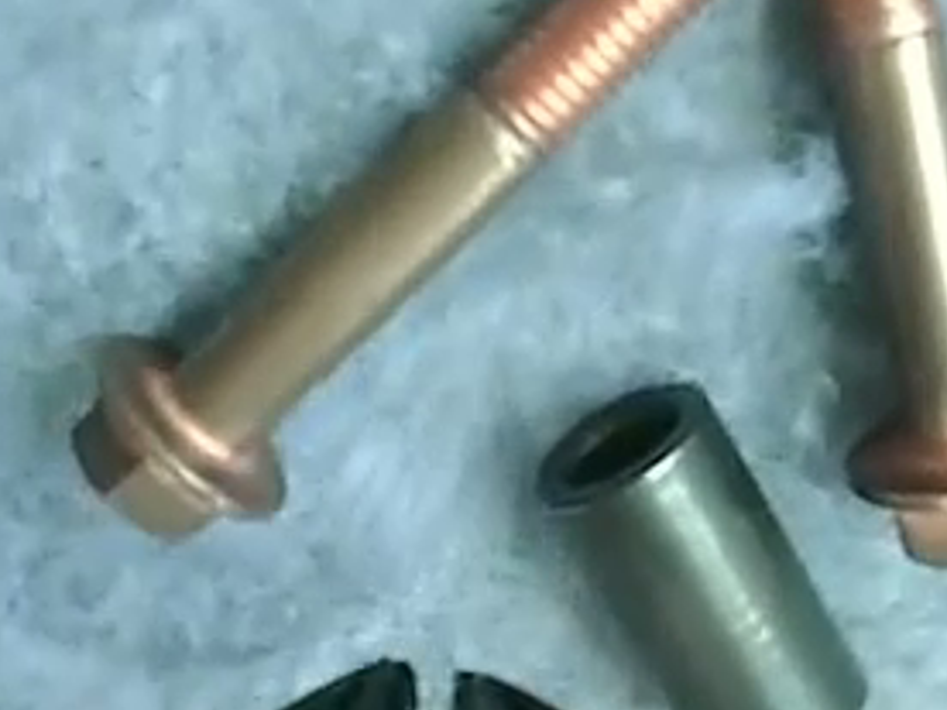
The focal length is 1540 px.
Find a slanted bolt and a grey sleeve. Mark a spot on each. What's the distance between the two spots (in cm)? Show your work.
Slanted bolt: pixel (423, 217), depth ~ 12.6 cm
Grey sleeve: pixel (701, 581), depth ~ 13.3 cm
Difference in the image plane ~ 3.8 cm
Depth difference = 13.3 - 12.6 = 0.7 cm
Distance = sqrt(difference in the image plane**2 + depth difference**2) = sqrt(3.8**2 + 0.7**2) = 3.9 cm
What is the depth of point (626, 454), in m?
0.141
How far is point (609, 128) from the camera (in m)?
0.131
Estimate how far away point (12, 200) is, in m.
0.133
